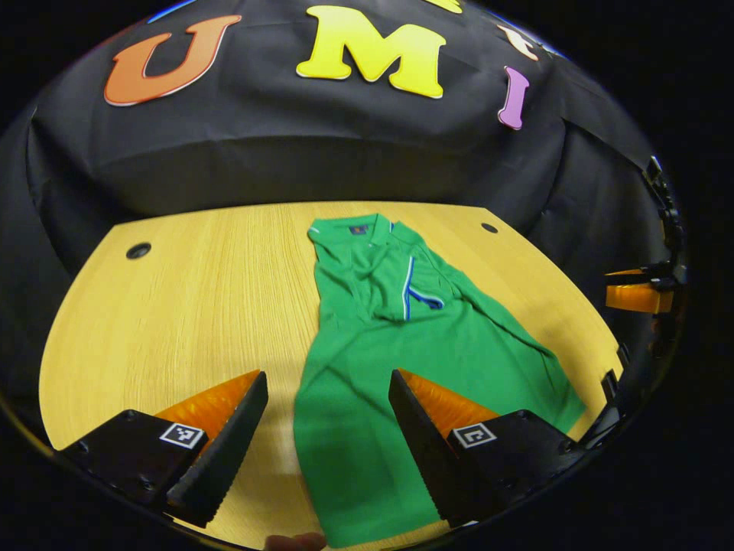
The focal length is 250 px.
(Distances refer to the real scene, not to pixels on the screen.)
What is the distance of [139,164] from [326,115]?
1.380ft

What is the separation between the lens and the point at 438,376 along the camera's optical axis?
8.49 inches

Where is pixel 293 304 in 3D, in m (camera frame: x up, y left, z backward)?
(-0.038, 0.082, -0.264)

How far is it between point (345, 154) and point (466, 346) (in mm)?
480

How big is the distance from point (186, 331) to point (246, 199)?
387 millimetres

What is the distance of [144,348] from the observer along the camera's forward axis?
0.548 feet

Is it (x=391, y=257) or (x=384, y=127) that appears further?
(x=384, y=127)

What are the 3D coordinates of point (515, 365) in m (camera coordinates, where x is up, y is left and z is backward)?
(-0.118, -0.183, -0.234)

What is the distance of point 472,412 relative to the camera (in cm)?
8.8

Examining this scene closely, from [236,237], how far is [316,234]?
0.452 ft

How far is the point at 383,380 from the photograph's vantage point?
20.5 cm

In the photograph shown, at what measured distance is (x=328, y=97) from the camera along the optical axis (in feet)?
1.202

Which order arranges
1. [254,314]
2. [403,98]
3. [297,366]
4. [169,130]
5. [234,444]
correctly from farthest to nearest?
[403,98]
[169,130]
[254,314]
[297,366]
[234,444]

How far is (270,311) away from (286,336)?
0.041 metres

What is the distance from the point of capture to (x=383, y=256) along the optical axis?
0.344 meters

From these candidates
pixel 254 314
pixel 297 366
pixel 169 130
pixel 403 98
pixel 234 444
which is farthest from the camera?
pixel 403 98

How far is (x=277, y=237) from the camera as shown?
378 millimetres

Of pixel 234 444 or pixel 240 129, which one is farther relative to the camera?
pixel 240 129

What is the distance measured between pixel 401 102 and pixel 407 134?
3.74 inches

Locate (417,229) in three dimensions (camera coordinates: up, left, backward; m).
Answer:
(0.105, -0.103, -0.479)

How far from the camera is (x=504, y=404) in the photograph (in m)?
0.193

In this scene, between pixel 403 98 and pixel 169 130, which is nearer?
pixel 169 130

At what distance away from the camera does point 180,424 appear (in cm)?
5.3
